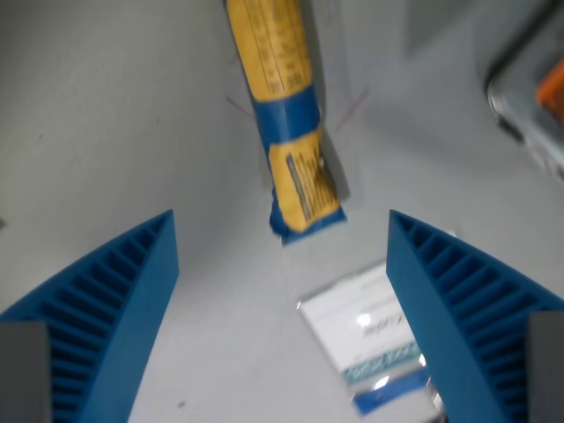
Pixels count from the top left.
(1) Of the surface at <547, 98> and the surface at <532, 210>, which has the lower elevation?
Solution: surface at <532, 210>
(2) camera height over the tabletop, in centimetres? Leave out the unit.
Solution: 28.2
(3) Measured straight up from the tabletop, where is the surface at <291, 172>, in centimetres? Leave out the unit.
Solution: 3.1
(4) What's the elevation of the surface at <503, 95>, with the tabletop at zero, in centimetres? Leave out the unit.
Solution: 1.9
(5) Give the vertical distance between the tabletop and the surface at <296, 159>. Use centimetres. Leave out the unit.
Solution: 3.2
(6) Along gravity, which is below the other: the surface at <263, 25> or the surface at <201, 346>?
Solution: surface at <201, 346>
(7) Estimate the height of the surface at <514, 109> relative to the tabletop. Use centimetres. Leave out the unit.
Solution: 2.0
